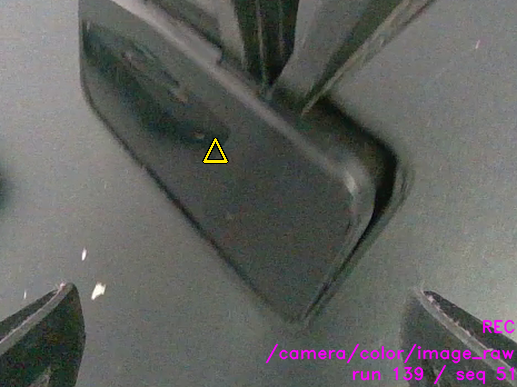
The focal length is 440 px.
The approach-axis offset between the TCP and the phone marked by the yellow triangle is 5.8 cm.
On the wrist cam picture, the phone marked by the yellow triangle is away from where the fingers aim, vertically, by 1.4 cm up.
